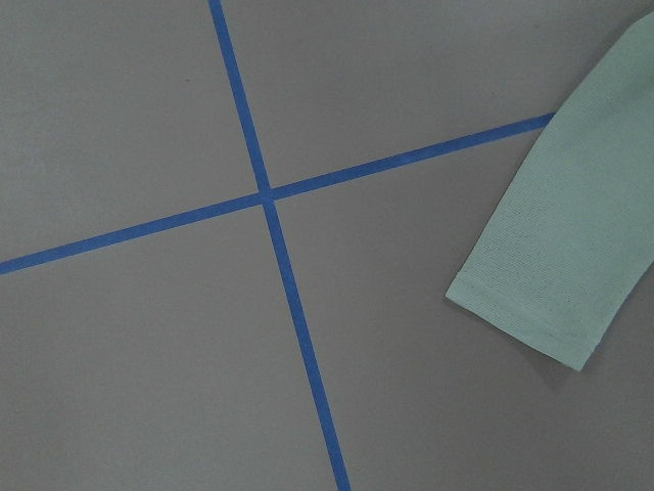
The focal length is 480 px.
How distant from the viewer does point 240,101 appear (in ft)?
1.290

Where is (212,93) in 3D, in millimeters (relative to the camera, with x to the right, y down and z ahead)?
(-96, -128, 394)

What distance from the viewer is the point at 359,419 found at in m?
0.376

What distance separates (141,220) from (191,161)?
0.063m

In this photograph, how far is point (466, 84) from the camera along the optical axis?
1.289ft

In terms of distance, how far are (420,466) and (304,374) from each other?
116 millimetres

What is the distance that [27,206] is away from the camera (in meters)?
0.389

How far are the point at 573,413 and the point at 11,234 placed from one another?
1.557 feet

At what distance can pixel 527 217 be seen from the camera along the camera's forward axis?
1.256 ft

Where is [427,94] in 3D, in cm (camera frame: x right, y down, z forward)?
(8.3, -12.7, 39.2)

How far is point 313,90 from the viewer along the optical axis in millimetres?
393

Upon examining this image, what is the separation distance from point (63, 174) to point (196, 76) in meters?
0.136

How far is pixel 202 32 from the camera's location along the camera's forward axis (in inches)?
15.64

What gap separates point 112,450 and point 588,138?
1.499 ft

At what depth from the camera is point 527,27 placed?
396mm

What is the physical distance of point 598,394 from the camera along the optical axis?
0.375 metres

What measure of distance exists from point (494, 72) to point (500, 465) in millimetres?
317

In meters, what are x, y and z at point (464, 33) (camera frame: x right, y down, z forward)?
(0.114, -0.179, 0.396)
